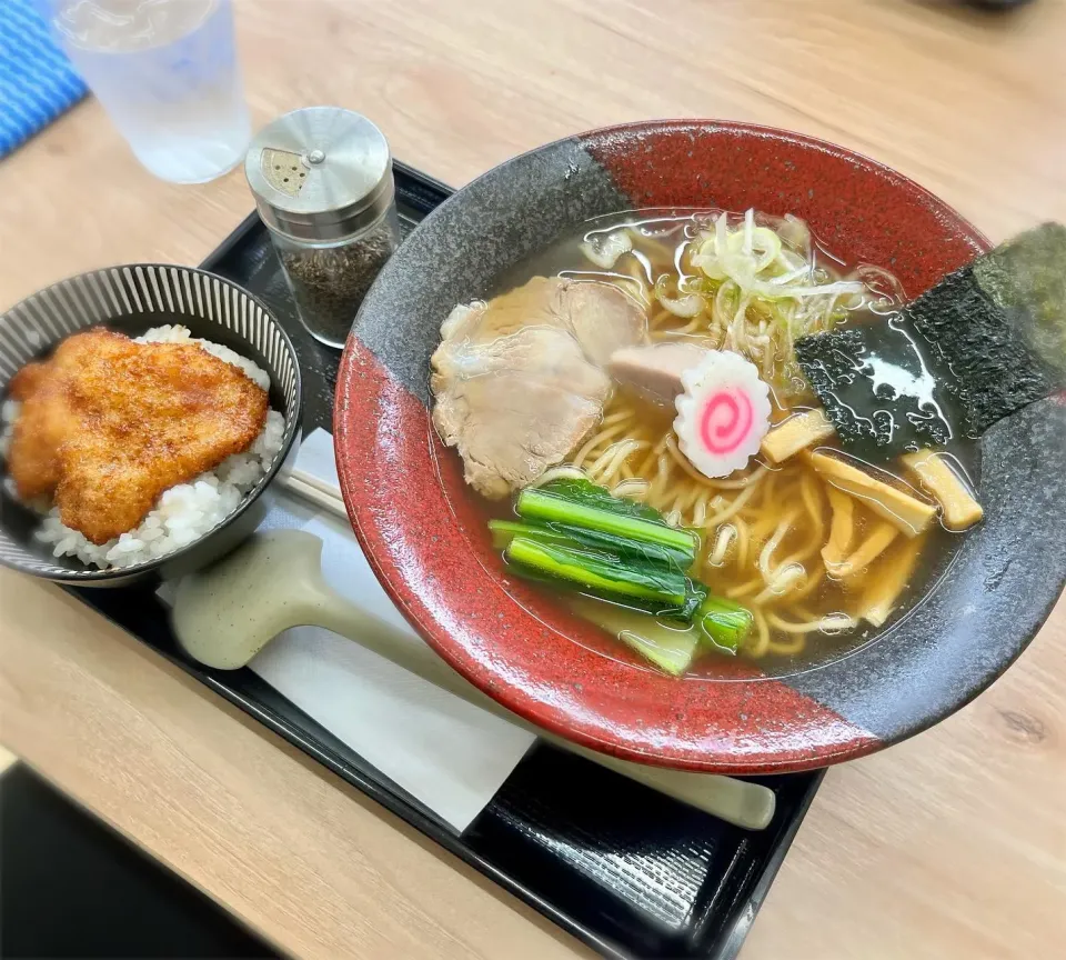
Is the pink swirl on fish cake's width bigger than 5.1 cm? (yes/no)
No.
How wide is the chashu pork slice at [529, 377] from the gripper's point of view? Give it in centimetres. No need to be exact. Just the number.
6
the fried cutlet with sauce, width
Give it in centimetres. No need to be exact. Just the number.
6
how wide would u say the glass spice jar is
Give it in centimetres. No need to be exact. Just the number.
4
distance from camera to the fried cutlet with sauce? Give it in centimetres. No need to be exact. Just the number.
36
